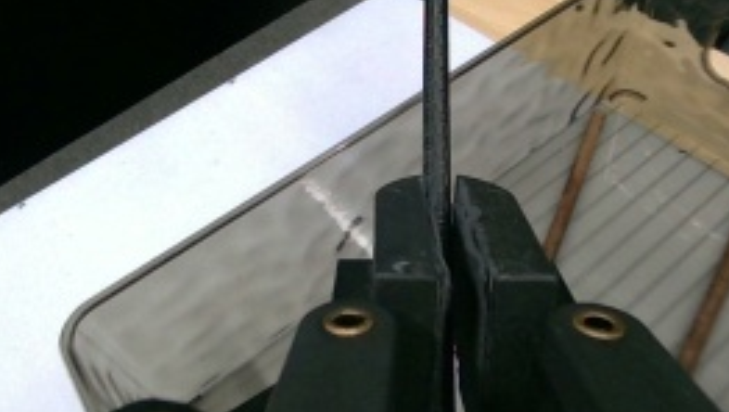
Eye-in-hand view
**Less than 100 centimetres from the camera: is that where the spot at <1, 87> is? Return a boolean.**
True

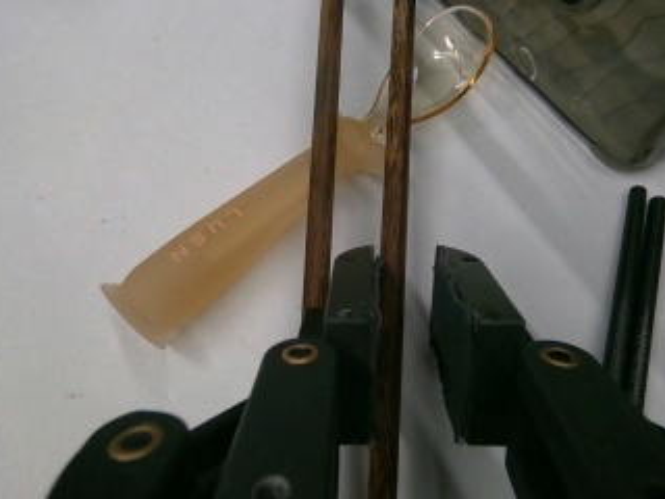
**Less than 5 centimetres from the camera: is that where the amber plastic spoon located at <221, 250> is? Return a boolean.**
False

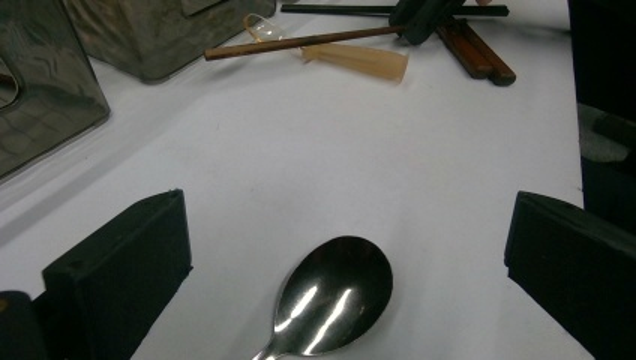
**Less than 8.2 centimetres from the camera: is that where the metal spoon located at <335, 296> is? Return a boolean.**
False

